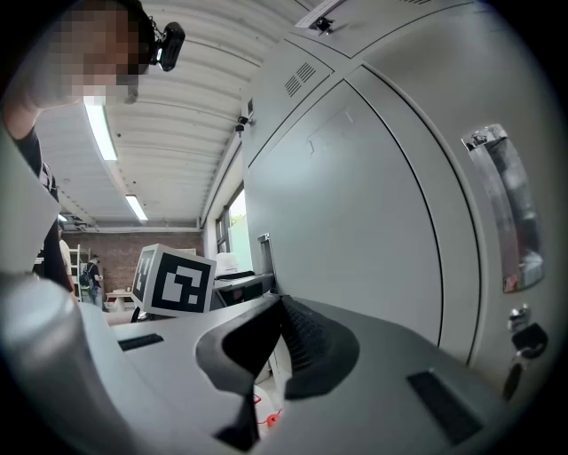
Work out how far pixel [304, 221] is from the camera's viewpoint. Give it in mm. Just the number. 165
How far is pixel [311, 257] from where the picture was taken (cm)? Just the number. 15.6
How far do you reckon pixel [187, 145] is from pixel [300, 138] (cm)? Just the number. 212.7
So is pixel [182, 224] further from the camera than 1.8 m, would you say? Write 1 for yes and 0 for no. 1
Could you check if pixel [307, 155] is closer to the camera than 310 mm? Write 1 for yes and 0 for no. 1
